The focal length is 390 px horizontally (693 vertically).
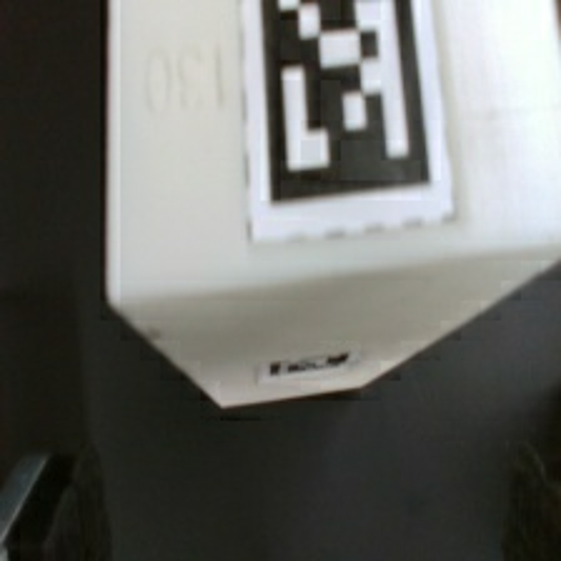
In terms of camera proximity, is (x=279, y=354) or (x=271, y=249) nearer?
(x=271, y=249)

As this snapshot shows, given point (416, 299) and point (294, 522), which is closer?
point (416, 299)

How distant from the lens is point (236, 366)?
0.089 meters

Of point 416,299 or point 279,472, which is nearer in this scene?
point 416,299

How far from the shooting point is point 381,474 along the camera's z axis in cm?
15.8

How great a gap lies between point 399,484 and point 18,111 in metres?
0.185

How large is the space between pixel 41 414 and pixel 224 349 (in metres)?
0.122

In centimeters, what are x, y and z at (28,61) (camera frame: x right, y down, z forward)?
(-11.5, -5.4, 17.7)

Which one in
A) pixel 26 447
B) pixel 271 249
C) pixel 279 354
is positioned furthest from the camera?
pixel 26 447

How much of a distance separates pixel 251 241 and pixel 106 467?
133mm

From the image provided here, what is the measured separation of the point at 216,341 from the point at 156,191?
2.3 centimetres

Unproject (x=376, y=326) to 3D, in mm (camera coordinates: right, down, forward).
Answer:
(17, 5, 74)

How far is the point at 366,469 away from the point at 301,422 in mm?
28

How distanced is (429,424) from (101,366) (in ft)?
0.437

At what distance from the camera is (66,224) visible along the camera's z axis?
6.58 inches

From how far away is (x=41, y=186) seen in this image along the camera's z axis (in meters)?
0.169

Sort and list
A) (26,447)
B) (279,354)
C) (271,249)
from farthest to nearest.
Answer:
(26,447) → (279,354) → (271,249)

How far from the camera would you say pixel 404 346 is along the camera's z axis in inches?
3.79

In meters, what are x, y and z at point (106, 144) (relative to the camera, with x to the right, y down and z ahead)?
(-0.078, -0.032, 0.174)

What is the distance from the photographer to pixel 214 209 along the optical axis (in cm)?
4.7

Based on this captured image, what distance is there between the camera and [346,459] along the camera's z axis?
0.519 feet

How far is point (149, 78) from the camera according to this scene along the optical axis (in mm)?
48

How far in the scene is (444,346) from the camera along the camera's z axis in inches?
6.56
